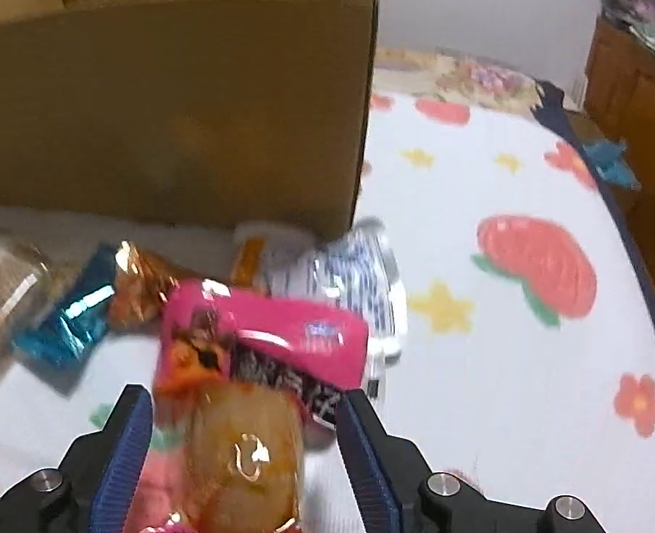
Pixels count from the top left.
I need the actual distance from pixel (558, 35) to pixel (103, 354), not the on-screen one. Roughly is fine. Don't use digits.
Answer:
Two hundred twenty-three centimetres
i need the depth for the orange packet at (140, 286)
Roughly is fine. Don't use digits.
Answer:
Seventeen centimetres
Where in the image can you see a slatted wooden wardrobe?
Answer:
No slatted wooden wardrobe in view
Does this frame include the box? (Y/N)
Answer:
Y
